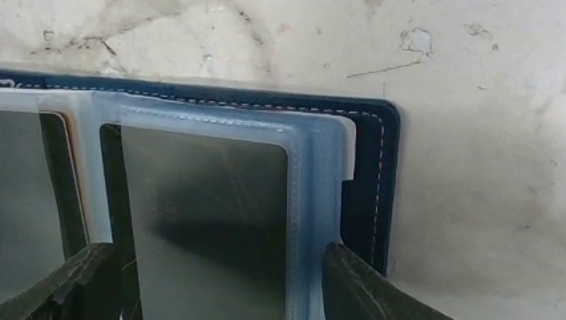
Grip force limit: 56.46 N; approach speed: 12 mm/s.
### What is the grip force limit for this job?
The grip force limit is 56.46 N.

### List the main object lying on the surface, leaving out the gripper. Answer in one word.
wallet

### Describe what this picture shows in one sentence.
A dark blue stitched wallet or card holder with clear plastic sleeves holding dark cards lies open on a pale, marked surface, with dark gripper tips at the bottom edge.

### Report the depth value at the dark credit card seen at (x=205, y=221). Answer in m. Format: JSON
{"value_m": 0.151}

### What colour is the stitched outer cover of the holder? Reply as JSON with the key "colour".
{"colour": "dark blue"}

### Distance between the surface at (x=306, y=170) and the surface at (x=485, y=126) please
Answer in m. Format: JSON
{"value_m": 0.041}

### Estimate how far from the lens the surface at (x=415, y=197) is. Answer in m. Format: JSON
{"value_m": 0.144}

